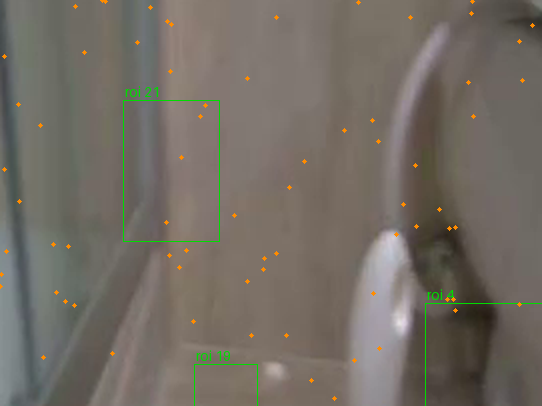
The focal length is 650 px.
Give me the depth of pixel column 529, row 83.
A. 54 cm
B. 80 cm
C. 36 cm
A

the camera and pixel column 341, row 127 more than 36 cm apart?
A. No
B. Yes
B

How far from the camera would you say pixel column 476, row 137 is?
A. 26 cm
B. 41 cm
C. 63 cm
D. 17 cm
C

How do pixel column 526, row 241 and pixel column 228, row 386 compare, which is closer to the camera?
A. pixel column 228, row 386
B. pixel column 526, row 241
B

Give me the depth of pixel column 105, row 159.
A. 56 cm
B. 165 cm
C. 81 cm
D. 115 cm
C

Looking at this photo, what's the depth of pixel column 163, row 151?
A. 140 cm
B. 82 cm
B

